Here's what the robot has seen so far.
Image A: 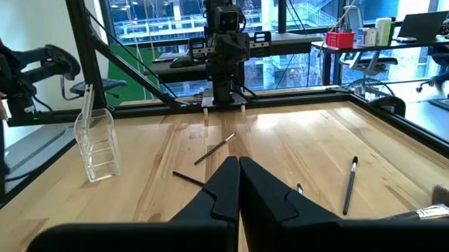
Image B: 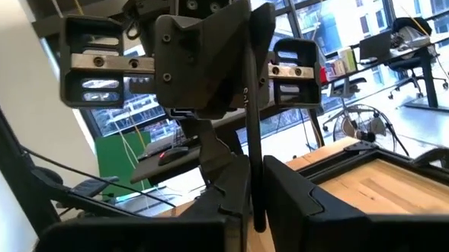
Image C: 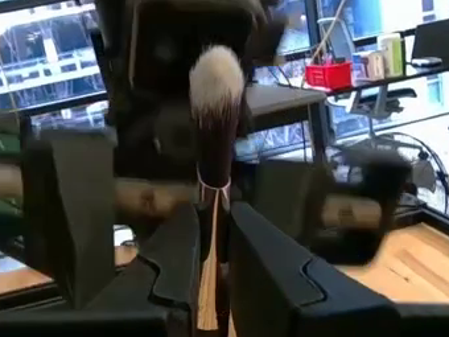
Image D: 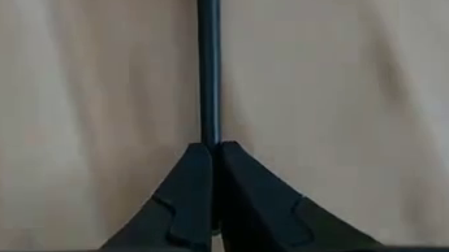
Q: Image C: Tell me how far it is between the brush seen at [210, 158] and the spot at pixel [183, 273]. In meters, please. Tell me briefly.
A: approx 0.03 m
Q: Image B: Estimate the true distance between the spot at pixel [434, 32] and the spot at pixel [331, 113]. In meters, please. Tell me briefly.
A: approx 1.85 m
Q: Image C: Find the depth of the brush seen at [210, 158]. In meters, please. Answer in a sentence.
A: It's about 0.09 m away.
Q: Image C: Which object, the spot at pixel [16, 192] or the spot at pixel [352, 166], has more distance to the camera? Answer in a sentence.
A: The farther one is the spot at pixel [352, 166].
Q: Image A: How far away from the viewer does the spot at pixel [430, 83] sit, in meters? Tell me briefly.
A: Around 3.44 m.
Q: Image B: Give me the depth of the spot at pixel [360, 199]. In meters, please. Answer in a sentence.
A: It's roughly 0.47 m from the lens.
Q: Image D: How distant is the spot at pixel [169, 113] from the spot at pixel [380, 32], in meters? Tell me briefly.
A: Just about 0.04 m.
